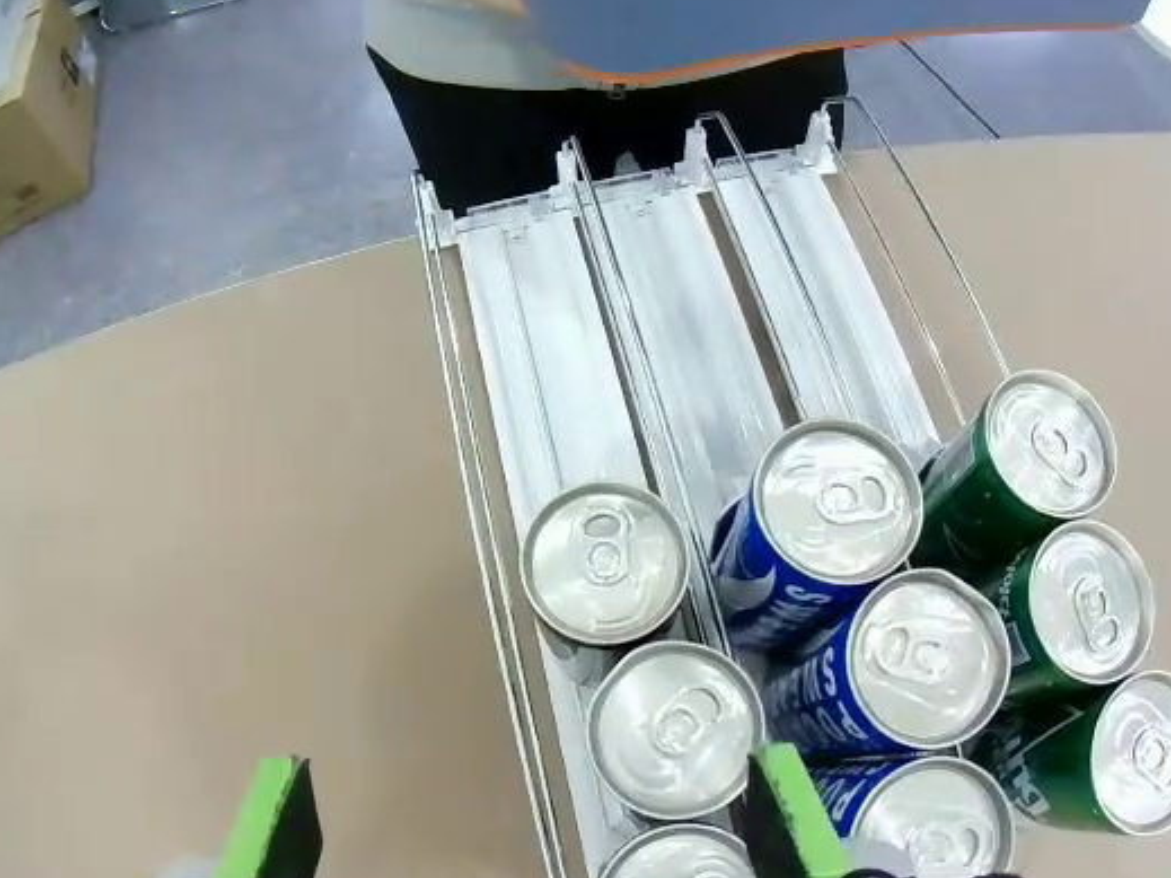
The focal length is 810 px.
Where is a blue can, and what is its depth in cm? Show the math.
Location: (829, 515)
Opposite edges: (754, 475), (860, 597)
Apparent size = √((860 - 754)² + (597 - 475)²) = 162 px
True size ≈ 4.8 cm
Distance = focal length · true size / apparent size = 810 · 4.8 / 162 = 24.0 cm
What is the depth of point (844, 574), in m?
0.219
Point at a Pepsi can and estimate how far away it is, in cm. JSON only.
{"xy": [908, 675], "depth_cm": 20.7}
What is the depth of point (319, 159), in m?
1.610
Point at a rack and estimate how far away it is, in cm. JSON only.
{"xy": [632, 296], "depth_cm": 40.7}
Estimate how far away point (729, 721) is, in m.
0.225
